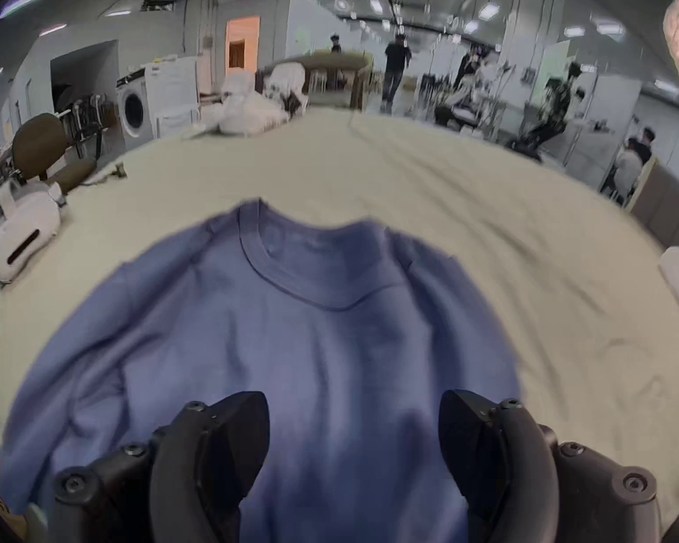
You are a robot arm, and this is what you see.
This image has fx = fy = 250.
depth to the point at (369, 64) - 109 cm
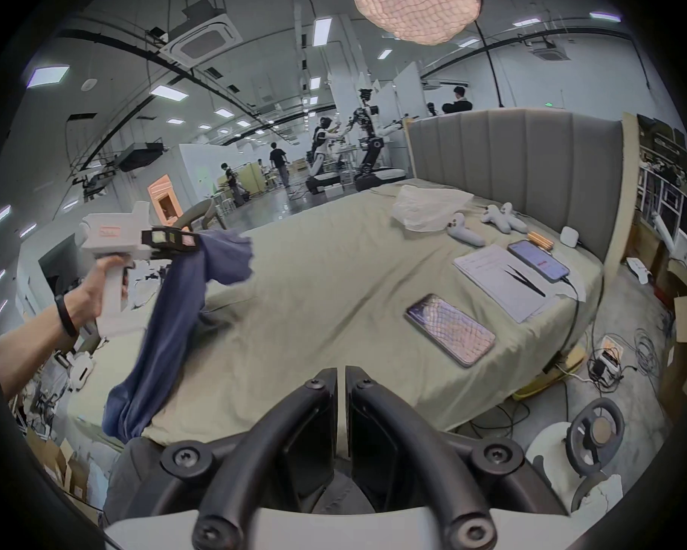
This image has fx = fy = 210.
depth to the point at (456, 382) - 24 cm
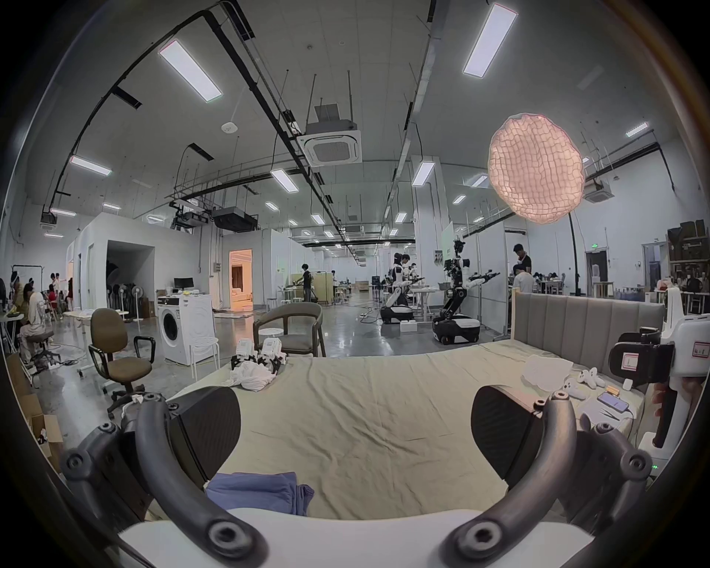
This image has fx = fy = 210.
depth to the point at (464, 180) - 670 cm
